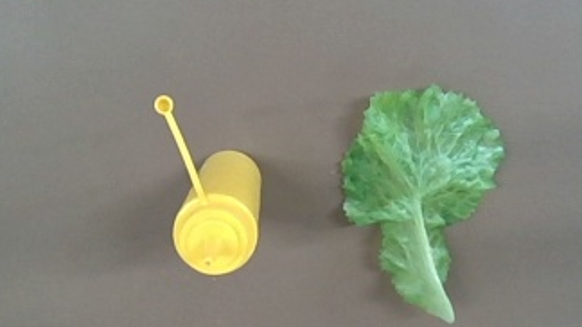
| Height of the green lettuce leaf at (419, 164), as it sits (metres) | 0.039 |
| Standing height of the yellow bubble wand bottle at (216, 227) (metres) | 0.155 |
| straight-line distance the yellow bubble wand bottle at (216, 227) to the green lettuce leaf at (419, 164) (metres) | 0.192 |
